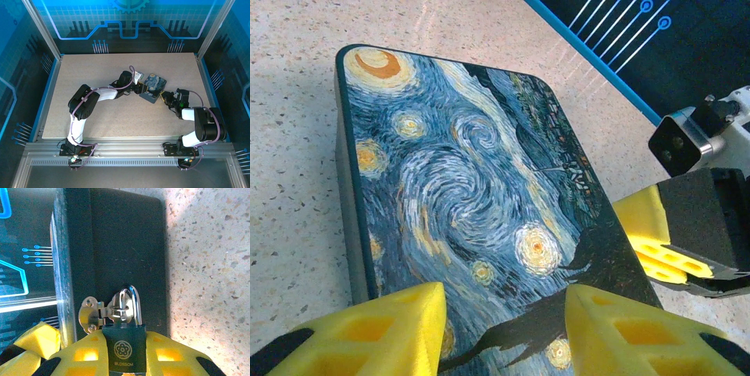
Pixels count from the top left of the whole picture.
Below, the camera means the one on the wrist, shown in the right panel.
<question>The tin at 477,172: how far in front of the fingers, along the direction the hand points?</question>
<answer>About 5.9 centimeters.</answer>
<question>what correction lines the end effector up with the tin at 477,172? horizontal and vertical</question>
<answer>Adjust 1.3 centimeters to the left and 1.6 centimeters up.</answer>
